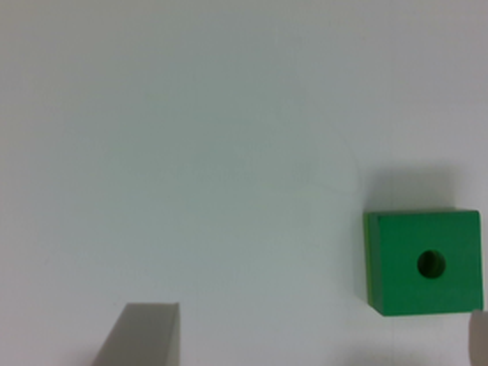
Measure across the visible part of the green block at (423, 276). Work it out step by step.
Real size ≈ 5.8 cm
Opposite edges: (422, 212), (425, 313)
Size in the image = sqrt((425 - 422)^2 + (313 - 212)^2) = 101 px
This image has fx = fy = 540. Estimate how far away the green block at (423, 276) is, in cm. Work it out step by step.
Depth = focal length * real size / size in the image = 540 * 5.8 / 101 = 31.0 cm
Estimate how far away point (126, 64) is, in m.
0.343
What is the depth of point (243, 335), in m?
0.347
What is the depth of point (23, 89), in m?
0.343
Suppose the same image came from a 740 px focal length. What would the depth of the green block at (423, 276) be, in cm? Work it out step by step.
Depth = focal length * real size / size in the image = 740 * 5.8 / 101 = 42.5 cm
